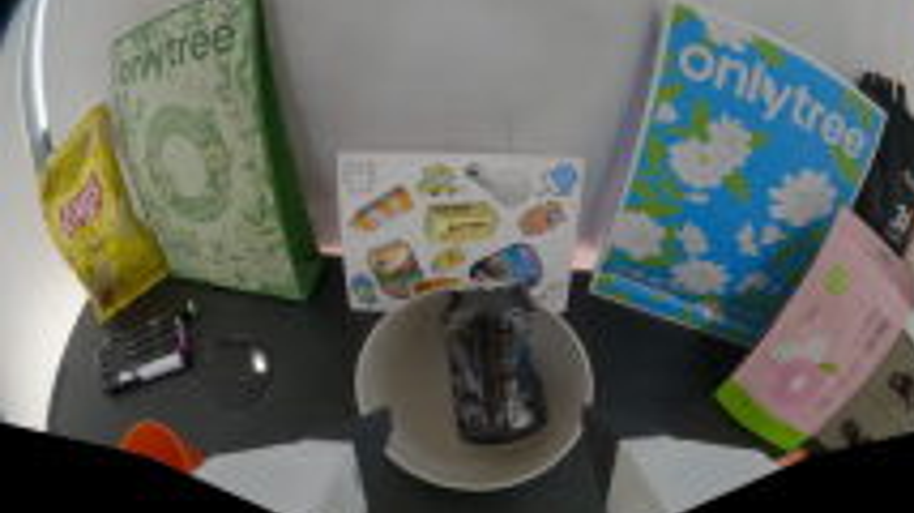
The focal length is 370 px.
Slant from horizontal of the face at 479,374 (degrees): 50°
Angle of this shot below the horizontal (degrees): 45°
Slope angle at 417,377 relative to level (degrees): 51°
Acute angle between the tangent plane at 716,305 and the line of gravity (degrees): 4°
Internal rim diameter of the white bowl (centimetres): 13.9 cm
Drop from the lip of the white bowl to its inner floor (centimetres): 6.3 cm
